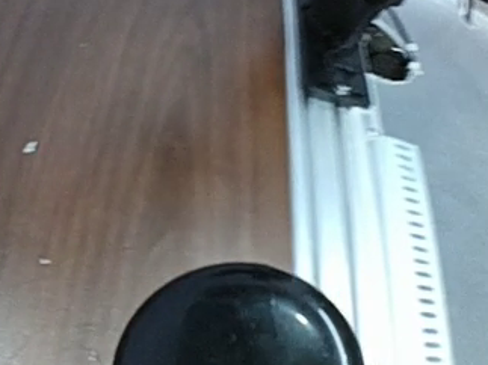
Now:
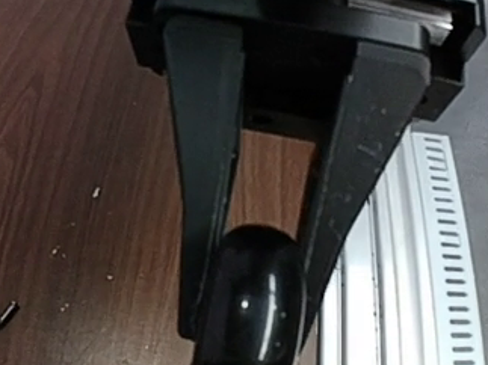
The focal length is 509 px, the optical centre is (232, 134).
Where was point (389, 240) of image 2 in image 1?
[363, 245]
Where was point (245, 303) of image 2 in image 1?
moved
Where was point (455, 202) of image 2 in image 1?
[424, 217]
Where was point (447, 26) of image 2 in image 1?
moved
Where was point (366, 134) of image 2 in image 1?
moved
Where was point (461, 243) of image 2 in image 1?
[431, 261]
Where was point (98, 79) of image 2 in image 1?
[42, 7]
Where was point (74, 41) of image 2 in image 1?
out of view
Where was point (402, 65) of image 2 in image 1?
moved
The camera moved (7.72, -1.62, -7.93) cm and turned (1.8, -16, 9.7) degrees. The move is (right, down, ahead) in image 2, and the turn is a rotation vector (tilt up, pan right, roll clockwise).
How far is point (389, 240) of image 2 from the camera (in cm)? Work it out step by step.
Same point in image 1: (363, 245)
Lens distortion: too large to triangulate
Depth: about 38.9 cm
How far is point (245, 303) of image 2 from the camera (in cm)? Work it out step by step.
Same point in image 1: it moved, so can't triangulate
Depth: about 9.2 cm
